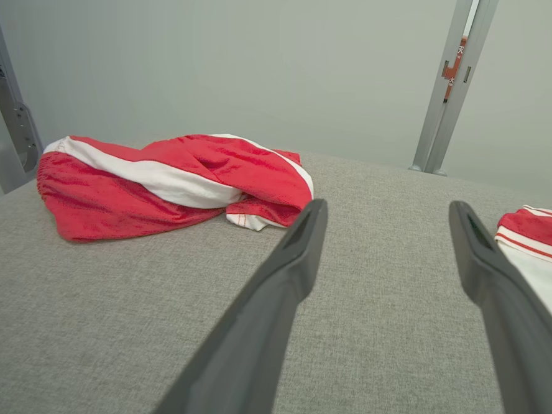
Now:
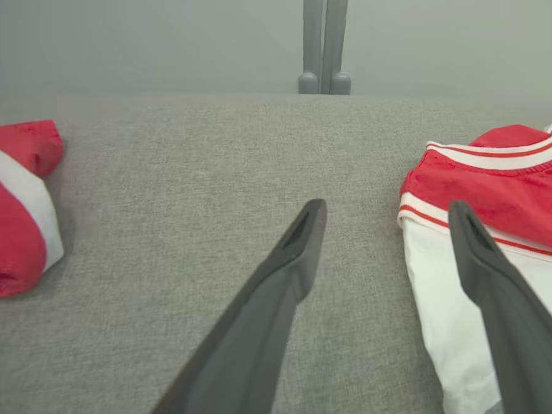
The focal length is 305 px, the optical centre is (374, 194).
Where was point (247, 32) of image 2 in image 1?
[380, 133]
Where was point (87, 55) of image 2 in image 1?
[274, 131]
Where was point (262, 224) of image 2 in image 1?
[414, 229]
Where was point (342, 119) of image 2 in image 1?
[456, 188]
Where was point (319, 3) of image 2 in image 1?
[435, 121]
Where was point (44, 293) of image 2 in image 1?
hidden
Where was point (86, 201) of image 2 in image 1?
[316, 196]
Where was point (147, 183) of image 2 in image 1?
[347, 196]
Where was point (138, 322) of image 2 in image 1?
[352, 255]
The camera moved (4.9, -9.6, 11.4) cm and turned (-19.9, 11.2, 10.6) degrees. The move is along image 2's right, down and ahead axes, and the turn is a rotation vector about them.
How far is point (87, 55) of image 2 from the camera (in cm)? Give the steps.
Same point in image 1: (274, 131)
Lens distortion: too large to triangulate
Depth ≈ 47.8 cm
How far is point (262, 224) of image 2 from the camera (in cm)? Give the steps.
Same point in image 1: (414, 229)
Lens distortion: small
Without the rotation = (414, 229) rotated by (19.9, -11.2, -10.6) degrees = (350, 119)
Shift in y = 119 − 224 = -105 px
Pixels from centre = 119 − 194 = -75 px
Depth = (focal length × move down − pixels from centre × move ahead) ÷ shift = (305 × (-9.6) − (-75) × 11.4) ÷ (-105) = (-2928 − (-855)) ÷ (-105) = -2073 ÷ (-105) = 19.7 cm
